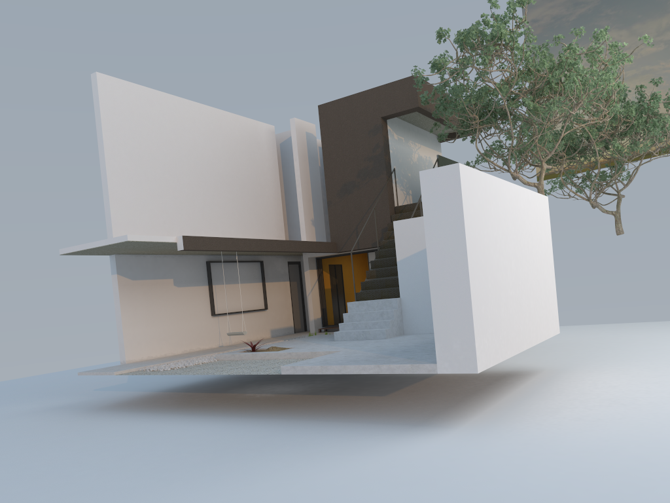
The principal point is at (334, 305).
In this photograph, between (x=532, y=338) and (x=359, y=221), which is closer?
(x=532, y=338)

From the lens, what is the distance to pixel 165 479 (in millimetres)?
5747

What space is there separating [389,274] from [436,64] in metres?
4.25

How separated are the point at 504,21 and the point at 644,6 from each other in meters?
14.8

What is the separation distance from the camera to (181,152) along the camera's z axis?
13133 mm

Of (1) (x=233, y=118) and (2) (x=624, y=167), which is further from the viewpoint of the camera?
(2) (x=624, y=167)

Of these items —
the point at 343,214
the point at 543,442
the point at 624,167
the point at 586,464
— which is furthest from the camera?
the point at 624,167

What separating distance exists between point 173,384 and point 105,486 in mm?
7420

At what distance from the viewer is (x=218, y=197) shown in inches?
552

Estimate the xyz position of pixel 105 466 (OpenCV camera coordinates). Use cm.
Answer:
(-257, 180, 647)

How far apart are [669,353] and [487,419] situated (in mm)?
5781

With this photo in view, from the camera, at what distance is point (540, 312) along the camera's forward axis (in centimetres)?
899

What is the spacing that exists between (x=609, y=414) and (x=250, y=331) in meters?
9.65

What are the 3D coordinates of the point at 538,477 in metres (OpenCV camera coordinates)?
(1.70, 1.42, 4.81)

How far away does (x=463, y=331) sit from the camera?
257 inches

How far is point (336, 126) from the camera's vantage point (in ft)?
47.3

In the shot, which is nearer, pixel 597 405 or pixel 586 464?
pixel 586 464

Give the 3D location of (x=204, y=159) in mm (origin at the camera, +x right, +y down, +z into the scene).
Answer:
(-3101, -3481, 13722)

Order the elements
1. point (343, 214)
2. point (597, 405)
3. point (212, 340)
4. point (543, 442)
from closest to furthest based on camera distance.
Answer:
1. point (543, 442)
2. point (597, 405)
3. point (212, 340)
4. point (343, 214)

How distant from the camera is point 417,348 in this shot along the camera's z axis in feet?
28.5

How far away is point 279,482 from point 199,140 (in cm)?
1032

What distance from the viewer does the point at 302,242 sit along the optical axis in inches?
530

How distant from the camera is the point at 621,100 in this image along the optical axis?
16.1 m
